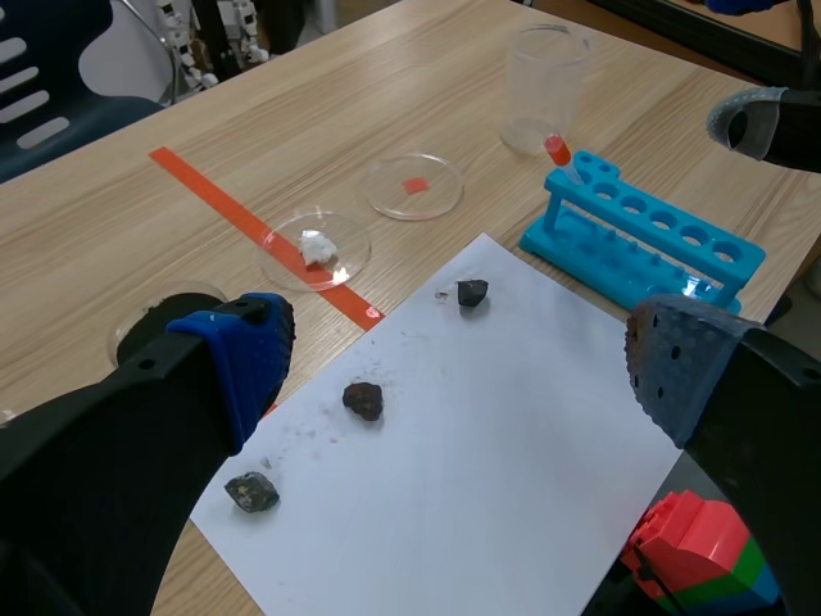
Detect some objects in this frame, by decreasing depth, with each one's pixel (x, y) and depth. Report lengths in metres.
1. dark blue chair: [51, 36]; 0.931 m
2. clear petri dish: [416, 186]; 0.471 m
3. clear plastic beaker: [547, 63]; 0.424 m
4. clear petri dish: [281, 262]; 0.413 m
5. blue test tube rack: [627, 244]; 0.406 m
6. white lump: [314, 247]; 0.404 m
7. orange tape strip: [343, 298]; 0.390 m
8. clear petri dish: [160, 304]; 0.385 m
9. dark rock: [472, 293]; 0.371 m
10. dark rock: [364, 399]; 0.319 m
11. white paper sheet: [488, 448]; 0.317 m
12. test tube with red cap: [556, 145]; 0.316 m
13. dark rock: [252, 492]; 0.280 m
14. colorful plastic block: [689, 540]; 0.266 m

